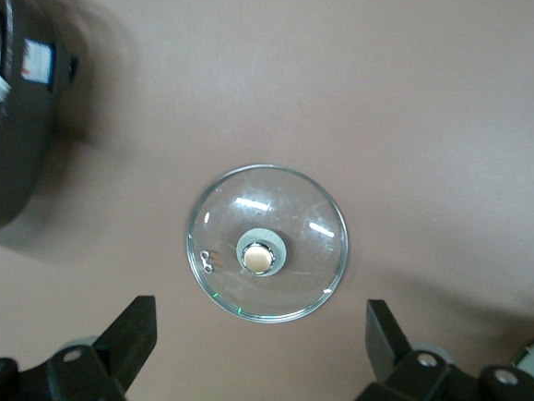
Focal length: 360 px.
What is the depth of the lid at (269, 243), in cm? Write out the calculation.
True span ≈ 24.0 cm
Endpoints: (187, 243), (347, 243)
Span in the image = 347 - 187 = 160 px
Depth = focal length · true span / span in the image = 360 · 24.0 / 160 = 54.0 cm
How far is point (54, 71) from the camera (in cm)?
46.9
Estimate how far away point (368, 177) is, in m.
0.51
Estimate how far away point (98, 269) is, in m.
0.57
